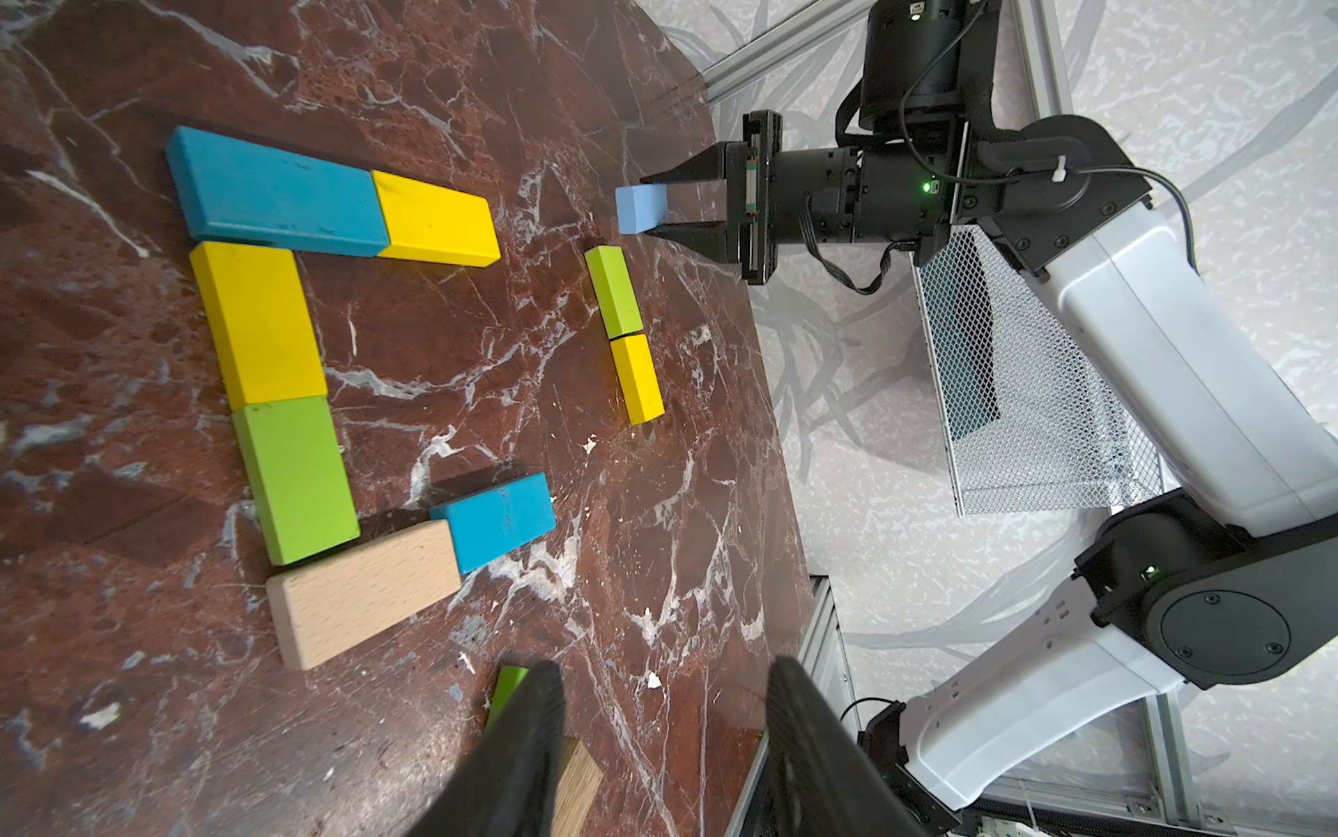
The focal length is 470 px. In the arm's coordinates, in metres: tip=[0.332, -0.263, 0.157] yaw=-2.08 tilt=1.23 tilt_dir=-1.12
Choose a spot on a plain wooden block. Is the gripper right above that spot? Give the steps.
Plain wooden block: at (336, 600)
Where the gripper would land: (320, 662)
Gap right in the image: about -0.007 m (measured in the arm's xy plane; from this camera angle, the point appears right of the landing spot)
Gap up in the image: about 0.018 m
Image right, in the arm's axes = (cos(yaw), sin(yaw)) = (cos(-2.08), sin(-2.08)) = (-0.487, -0.873)
Image up, in the arm's axes = (-sin(yaw), cos(yaw)) = (0.873, -0.487)
Move = gap right * image right + gap up * image up = -0.007 * (-0.487, -0.873) + 0.018 * (0.873, -0.487) = (0.019, -0.003) m
New position = tip + move = (0.332, -0.263) + (0.019, -0.003) = (0.351, -0.266) m
Length of the move = sqrt(0.019^2 + (-0.003)^2) = 0.019 m
Lined up (within 0.02 m)? 0.019 < 0.02, so yes
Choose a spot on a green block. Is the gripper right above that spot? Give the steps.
Green block: at (286, 431)
Where the gripper would land: (320, 662)
Gap right in the image: about -0.035 m
Gap up in the image: about 0.067 m
Image right, in the arm's axes = (cos(yaw), sin(yaw)) = (cos(-2.08), sin(-2.08)) = (-0.487, -0.873)
Image up, in the arm's axes = (-sin(yaw), cos(yaw)) = (0.873, -0.487)
Move = gap right * image right + gap up * image up = -0.035 * (-0.487, -0.873) + 0.067 * (0.873, -0.487) = (0.076, -0.002) m
New position = tip + move = (0.332, -0.263) + (0.076, -0.002) = (0.408, -0.265) m
Length of the move = sqrt(0.076^2 + (-0.002)^2) = 0.076 m
Lined up (within 0.02 m)? 0.076 >= 0.02, so no
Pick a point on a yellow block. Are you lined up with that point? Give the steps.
Yellow block: at (439, 222)
Where the gripper would land: (320, 662)
Gap right in the image: about -0.005 m (measured in the arm's xy plane; from this camera angle, the point appears right of the landing spot)
Gap up in the image: about 0.175 m
Image right, in the arm's axes = (cos(yaw), sin(yaw)) = (cos(-2.08), sin(-2.08)) = (-0.487, -0.873)
Image up, in the arm's axes = (-sin(yaw), cos(yaw)) = (0.873, -0.487)
Move = gap right * image right + gap up * image up = -0.005 * (-0.487, -0.873) + 0.175 * (0.873, -0.487) = (0.155, -0.081) m
New position = tip + move = (0.332, -0.263) + (0.155, -0.081) = (0.487, -0.344) m
Length of the move = sqrt(0.155^2 + (-0.081)^2) = 0.175 m
Lined up (within 0.02 m)? 0.175 >= 0.02, so no
